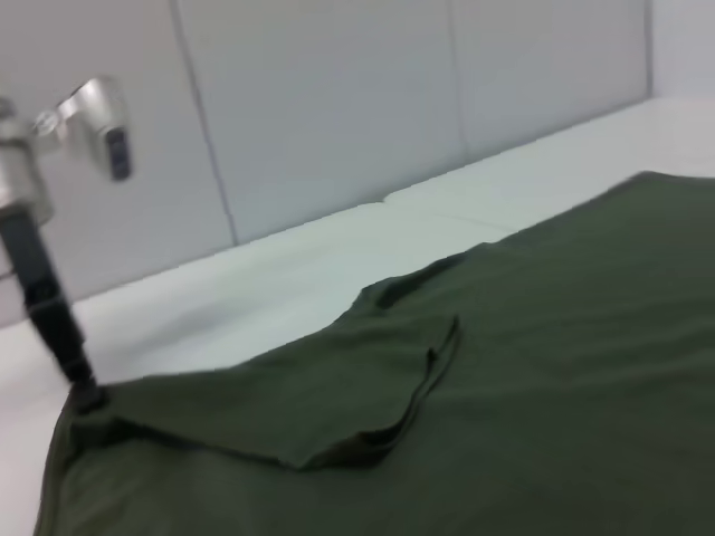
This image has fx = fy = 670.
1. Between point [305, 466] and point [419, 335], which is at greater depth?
Point [419, 335] is further away.
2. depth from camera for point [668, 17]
Roughly 1107 mm from the viewpoint.
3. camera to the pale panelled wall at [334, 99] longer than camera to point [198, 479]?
Yes
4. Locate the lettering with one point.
The camera can't see the lettering from here.
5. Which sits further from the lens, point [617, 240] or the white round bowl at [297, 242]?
I can't tell, because I don't see any white round bowl.
